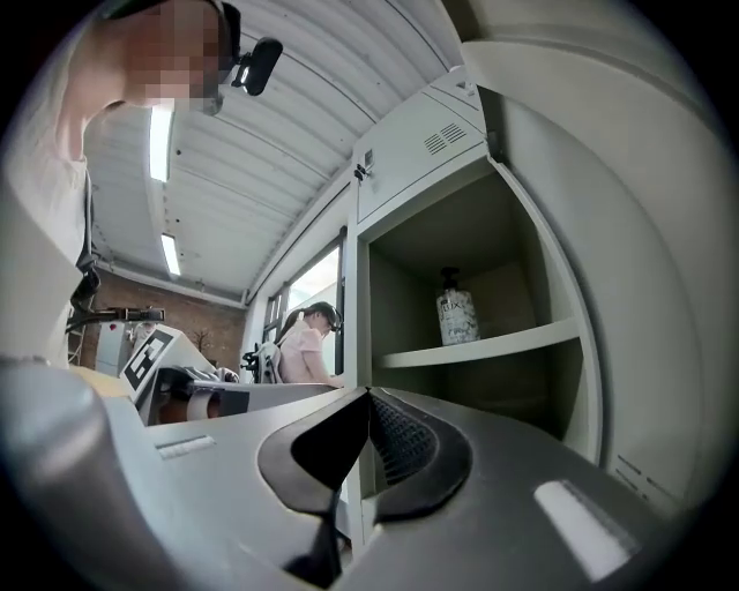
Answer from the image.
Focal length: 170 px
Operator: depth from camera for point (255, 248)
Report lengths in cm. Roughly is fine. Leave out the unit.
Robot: 236
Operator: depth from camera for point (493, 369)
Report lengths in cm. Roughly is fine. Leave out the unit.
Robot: 40
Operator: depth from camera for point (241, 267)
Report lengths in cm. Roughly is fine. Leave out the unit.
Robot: 275
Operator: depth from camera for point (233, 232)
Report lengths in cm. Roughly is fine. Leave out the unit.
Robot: 197
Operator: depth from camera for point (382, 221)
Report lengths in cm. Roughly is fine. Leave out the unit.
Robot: 28
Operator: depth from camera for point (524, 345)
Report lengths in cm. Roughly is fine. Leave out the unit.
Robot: 15
